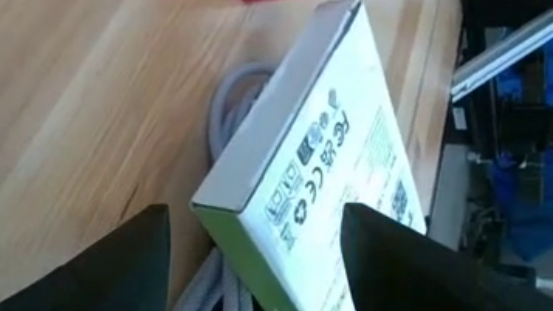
What two moves in the plane at right angles to the fingers would put the TCP in line with the box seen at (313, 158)?

Right: 15 millimeters; up: 6 millimeters

Would the hand remain short of the box following a 10 millimeters forward move along its axis?
1: Yes 2: No

1

